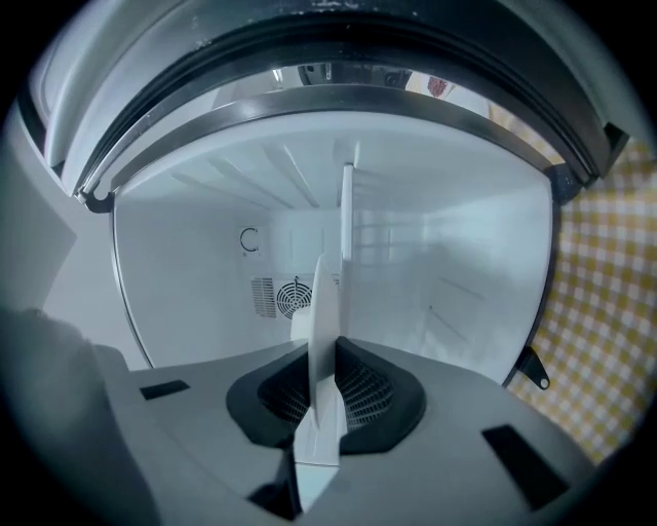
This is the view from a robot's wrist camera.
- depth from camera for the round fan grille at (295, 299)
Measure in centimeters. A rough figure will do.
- That's 29 centimeters.
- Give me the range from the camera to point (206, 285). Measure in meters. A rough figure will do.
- Estimated at 0.22 meters.
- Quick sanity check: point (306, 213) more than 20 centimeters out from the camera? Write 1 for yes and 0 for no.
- 1
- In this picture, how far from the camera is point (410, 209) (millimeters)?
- 232 millimeters or so.
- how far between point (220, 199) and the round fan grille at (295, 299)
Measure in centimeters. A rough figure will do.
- The distance is about 21 centimeters.
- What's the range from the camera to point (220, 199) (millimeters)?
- About 159 millimeters.
